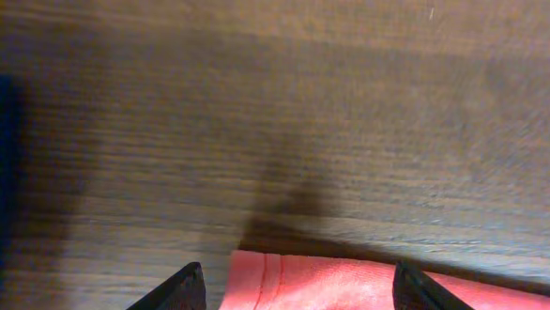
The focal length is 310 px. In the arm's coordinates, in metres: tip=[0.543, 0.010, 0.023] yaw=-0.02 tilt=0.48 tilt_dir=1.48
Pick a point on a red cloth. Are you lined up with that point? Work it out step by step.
Red cloth: pixel (298, 296)
Going straight down, the gripper lands at: (296, 258)
Gap right in the picture ≈ 0.001 m
Gap up in the picture ≈ -0.014 m
Picture right, in the arm's axes = (cos(yaw), sin(yaw)) = (cos(-0.02), sin(-0.02)) = (1.000, -0.020)
Picture up, in the arm's axes = (-sin(yaw), cos(yaw)) = (0.020, 1.000)
Move = gap right × picture right + gap up × picture up = 0.001 × (1.000, -0.020) + (-0.014) × (0.020, 1.000) = (0.001, -0.014) m
Target = tip + move = (0.543, 0.010) + (0.001, -0.014) = (0.544, -0.004) m
Distance to move = √(0.001² + (-0.014)²) = 0.014 m
Lined up (within 0.02 m)? 0.014 < 0.02, so yes
